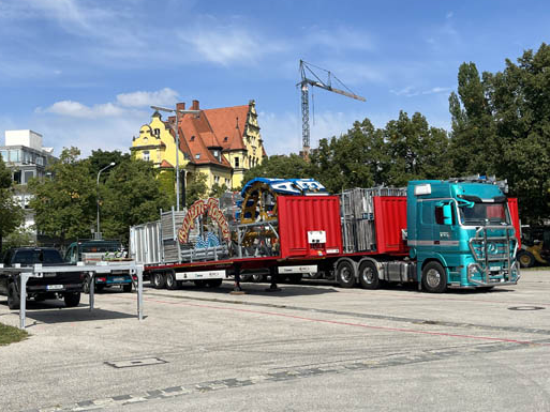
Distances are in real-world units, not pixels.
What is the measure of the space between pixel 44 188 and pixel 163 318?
4308 cm

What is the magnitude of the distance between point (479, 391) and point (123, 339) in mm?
6490

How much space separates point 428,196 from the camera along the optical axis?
71.7ft

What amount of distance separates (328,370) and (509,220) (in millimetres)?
15039

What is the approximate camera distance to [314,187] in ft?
72.9

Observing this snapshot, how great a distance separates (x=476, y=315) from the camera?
1466 cm

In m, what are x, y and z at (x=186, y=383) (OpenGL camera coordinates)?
(-1.02, -2.03, -7.73)

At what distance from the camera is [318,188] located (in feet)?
73.2

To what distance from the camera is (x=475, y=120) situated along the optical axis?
50737 millimetres

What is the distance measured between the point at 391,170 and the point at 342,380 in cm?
4095

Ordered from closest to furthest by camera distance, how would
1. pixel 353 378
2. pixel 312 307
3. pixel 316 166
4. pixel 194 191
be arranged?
pixel 353 378
pixel 312 307
pixel 316 166
pixel 194 191

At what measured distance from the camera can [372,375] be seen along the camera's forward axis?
8070 millimetres

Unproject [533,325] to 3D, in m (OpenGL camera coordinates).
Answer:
(4.66, -2.17, -12.55)

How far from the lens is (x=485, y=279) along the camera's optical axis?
20.8m

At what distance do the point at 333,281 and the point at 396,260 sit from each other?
193 inches

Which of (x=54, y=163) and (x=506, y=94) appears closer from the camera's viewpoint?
(x=506, y=94)

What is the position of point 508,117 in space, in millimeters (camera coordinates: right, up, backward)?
(13059, 4985, -38737)

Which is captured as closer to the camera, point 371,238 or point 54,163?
point 371,238

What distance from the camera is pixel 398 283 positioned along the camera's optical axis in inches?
974

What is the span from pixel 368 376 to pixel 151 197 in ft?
163

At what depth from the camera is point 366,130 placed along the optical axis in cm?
5054

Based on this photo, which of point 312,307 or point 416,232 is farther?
point 416,232

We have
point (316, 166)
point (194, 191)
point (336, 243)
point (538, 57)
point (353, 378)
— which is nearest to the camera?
point (353, 378)
